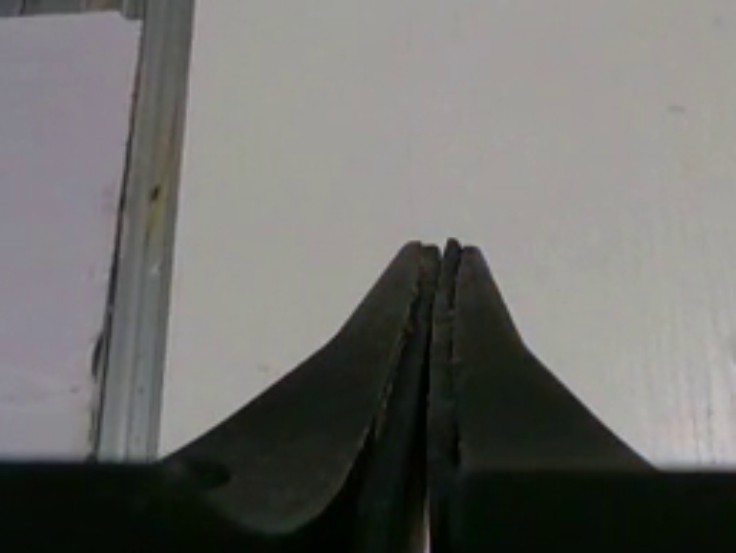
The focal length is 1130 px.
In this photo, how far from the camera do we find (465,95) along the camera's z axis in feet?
1.508

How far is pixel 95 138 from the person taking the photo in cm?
47.5

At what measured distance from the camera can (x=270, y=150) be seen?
0.463 metres

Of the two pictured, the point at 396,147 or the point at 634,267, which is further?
the point at 396,147

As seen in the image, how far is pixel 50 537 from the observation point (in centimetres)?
3.5

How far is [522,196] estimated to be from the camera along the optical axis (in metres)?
0.438

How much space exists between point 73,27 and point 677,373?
298mm

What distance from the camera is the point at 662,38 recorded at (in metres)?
0.458

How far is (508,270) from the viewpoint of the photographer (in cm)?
42.7

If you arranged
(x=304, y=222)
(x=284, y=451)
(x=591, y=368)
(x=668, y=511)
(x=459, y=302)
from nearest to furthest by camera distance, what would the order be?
(x=668, y=511)
(x=284, y=451)
(x=459, y=302)
(x=591, y=368)
(x=304, y=222)

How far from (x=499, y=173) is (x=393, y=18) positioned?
0.296ft

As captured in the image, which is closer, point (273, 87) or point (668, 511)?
point (668, 511)

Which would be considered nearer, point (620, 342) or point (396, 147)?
point (620, 342)

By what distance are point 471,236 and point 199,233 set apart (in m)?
0.107

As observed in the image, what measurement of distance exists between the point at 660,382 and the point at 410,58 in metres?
0.172

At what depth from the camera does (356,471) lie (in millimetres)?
79

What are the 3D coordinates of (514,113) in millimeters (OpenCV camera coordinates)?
(60, -67, 453)

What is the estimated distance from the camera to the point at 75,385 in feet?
1.419

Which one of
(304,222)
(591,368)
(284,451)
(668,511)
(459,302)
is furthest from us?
(304,222)

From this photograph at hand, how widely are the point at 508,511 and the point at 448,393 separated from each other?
0.062 metres

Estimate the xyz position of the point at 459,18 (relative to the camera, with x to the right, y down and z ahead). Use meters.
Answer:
(0.040, -0.111, 0.476)

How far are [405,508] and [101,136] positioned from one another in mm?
453

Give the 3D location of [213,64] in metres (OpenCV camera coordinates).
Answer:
(-0.066, -0.091, 0.484)
